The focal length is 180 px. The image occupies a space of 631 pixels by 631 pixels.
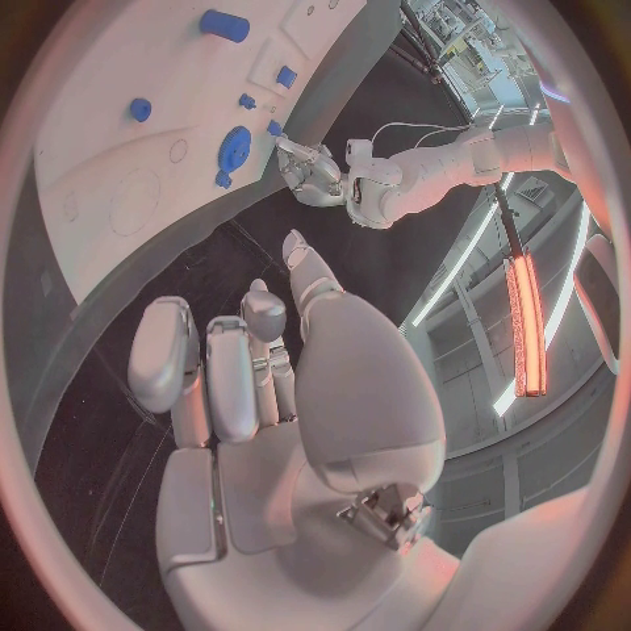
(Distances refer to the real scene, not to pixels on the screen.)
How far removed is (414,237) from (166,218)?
1.319 m

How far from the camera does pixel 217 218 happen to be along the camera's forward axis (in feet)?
1.047

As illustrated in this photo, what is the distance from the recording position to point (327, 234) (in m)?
1.067

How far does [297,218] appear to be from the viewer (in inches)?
39.89

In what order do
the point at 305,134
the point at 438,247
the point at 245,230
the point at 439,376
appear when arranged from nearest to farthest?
1. the point at 305,134
2. the point at 245,230
3. the point at 438,247
4. the point at 439,376

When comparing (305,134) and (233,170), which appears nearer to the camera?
(233,170)

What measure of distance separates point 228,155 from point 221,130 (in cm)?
3.3

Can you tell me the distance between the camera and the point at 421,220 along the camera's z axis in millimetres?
1011

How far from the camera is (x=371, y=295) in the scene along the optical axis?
49.13 inches

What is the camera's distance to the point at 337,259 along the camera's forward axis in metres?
1.139

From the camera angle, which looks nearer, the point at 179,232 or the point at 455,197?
the point at 179,232

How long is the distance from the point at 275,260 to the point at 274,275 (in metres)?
0.068

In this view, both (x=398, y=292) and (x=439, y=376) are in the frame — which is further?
(x=439, y=376)

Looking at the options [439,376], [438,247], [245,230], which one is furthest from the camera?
[439,376]

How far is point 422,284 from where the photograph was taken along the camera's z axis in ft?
3.928

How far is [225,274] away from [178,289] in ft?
0.722

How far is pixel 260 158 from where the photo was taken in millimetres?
310

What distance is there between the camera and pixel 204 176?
197 millimetres

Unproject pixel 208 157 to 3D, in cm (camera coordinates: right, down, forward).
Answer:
(-13.4, -16.8, 17.7)

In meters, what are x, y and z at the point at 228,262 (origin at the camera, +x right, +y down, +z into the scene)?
(-0.367, -0.192, 0.742)

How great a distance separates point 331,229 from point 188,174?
3.214 ft

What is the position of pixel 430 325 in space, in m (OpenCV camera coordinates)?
(2.128, 0.142, 2.692)

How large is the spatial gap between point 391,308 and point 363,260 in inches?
15.76
